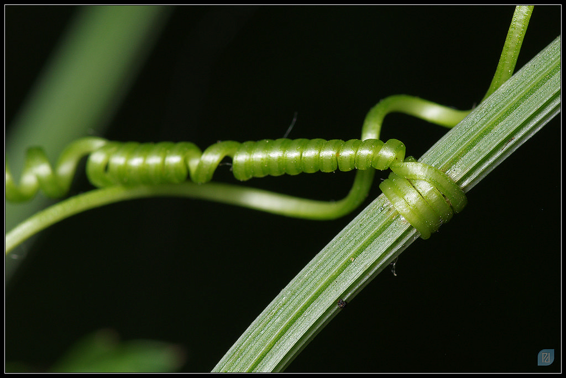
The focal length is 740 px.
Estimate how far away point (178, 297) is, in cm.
8.9
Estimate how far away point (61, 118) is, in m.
0.08
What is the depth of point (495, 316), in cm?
6.4
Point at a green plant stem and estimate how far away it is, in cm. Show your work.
Position in the image: (243, 193)
Edges: (5, 237), (467, 112)
Size in the image = sqrt((467 - 5)^2 + (237 - 112)^2) = 479 px
True size ≈ 4.3 cm
Distance = focal length * true size / size in the image = 740 * 4.3 / 479 = 6.6 cm
